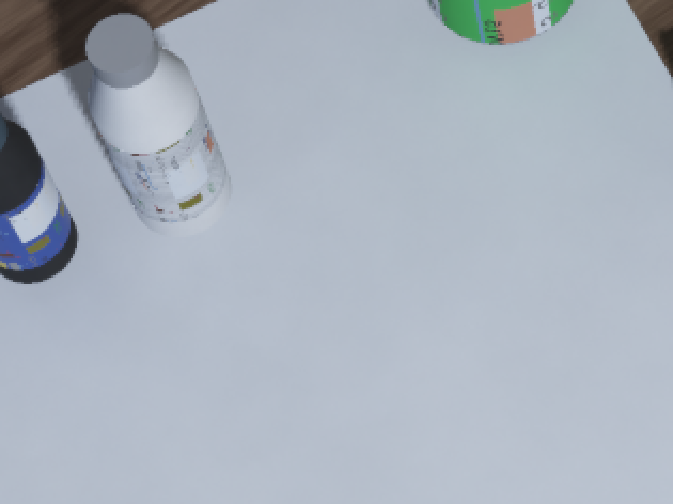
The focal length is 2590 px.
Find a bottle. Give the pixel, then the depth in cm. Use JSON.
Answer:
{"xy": [154, 129], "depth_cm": 113.9}

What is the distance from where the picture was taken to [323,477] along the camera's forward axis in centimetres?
115.7

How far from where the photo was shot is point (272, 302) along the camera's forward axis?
120.1 cm

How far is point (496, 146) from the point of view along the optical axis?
1221 mm

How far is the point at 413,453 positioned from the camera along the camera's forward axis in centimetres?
115.6

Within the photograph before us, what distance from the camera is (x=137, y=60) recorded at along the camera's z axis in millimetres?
1110

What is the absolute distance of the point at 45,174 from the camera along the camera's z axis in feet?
3.865

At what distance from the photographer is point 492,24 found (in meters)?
1.226
